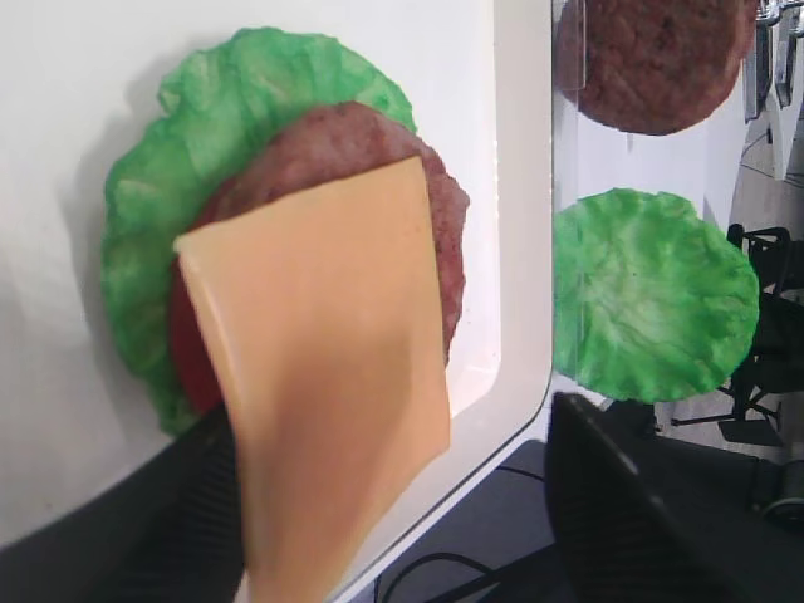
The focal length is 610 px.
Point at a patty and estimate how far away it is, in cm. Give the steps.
Location: (662, 57)
Edges: (557, 67), (740, 67)
Size in the image = 740 - 557 = 183 px
Actual size ≈ 8.0 cm
Distance = focal length · actual size / size in the image = 610 · 8.0 / 183 = 26.7 cm
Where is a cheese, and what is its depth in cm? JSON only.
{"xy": [314, 288], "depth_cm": 11.9}
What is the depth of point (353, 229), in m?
0.130
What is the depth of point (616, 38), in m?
0.296
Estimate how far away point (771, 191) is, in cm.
372.0
